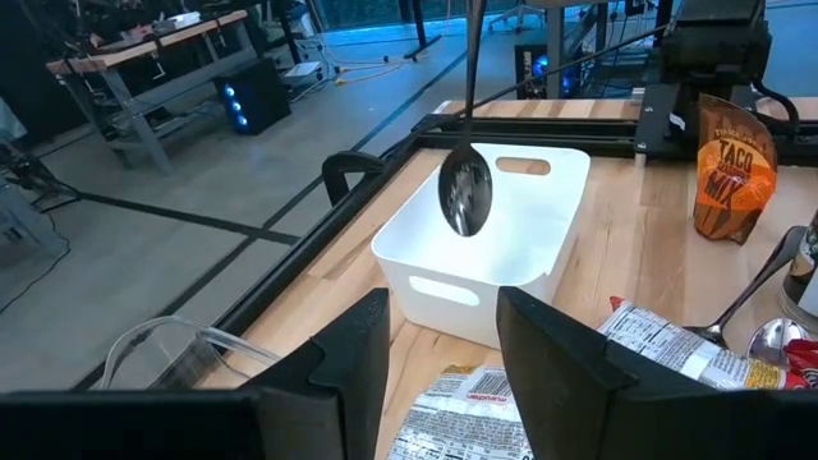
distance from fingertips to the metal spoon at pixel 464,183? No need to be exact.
0.20 m
